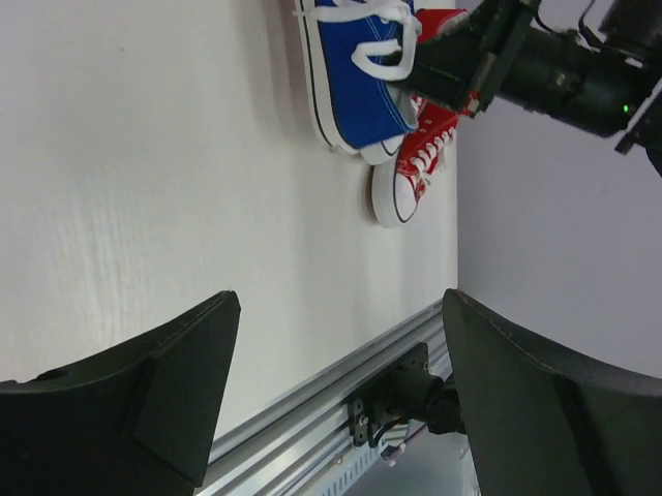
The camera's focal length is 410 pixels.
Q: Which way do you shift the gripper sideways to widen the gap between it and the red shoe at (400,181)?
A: left
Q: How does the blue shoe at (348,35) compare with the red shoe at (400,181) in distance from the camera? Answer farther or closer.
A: closer
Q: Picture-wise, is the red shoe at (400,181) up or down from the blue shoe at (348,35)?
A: down
